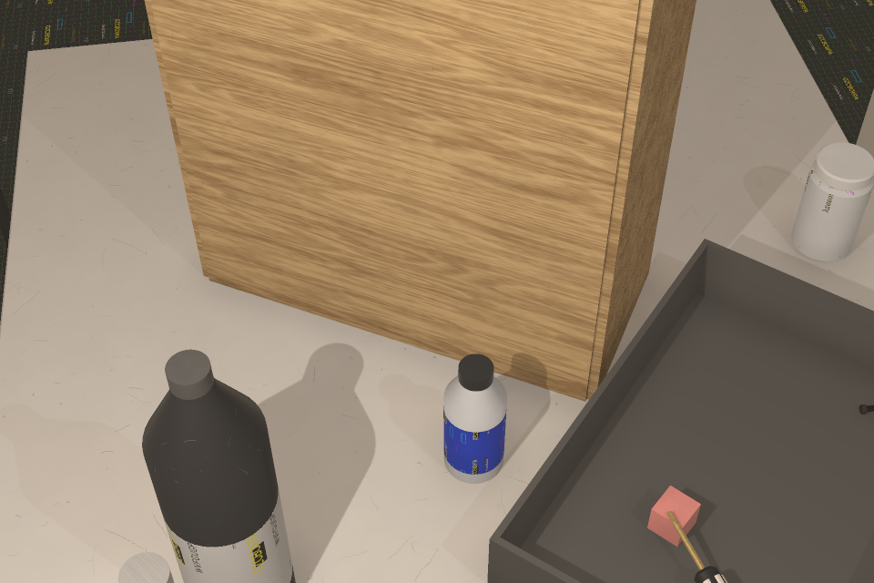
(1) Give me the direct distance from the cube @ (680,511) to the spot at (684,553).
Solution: 1.5 in
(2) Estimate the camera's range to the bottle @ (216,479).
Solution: It's about 34.0 in away.
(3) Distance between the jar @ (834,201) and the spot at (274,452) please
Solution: 23.5 in
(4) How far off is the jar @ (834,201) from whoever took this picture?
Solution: About 49.2 in.
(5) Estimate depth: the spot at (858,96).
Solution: Close to 111.2 in.
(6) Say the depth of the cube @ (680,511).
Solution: That's 42.5 in.
